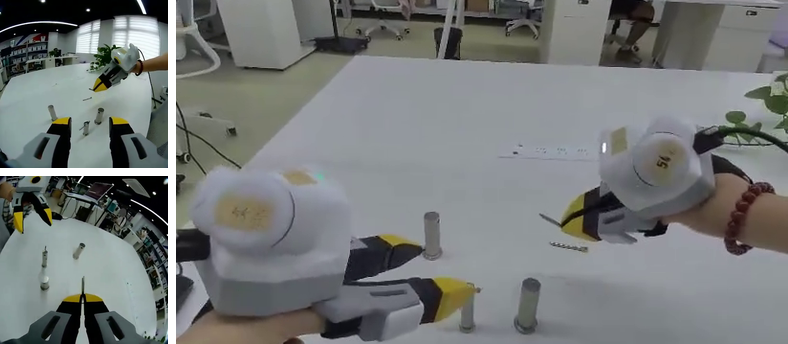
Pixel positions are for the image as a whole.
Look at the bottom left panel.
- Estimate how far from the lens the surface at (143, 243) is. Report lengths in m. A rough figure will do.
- I'd estimate 2.76m.
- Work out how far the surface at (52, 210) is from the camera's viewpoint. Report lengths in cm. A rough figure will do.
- Estimated at 208cm.
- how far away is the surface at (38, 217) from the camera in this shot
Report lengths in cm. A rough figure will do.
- Close to 33cm.
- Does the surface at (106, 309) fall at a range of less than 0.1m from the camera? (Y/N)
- Y
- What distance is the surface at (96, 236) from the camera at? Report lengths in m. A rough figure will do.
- That's 0.47m.
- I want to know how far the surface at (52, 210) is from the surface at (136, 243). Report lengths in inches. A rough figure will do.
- The distance is about 154in.
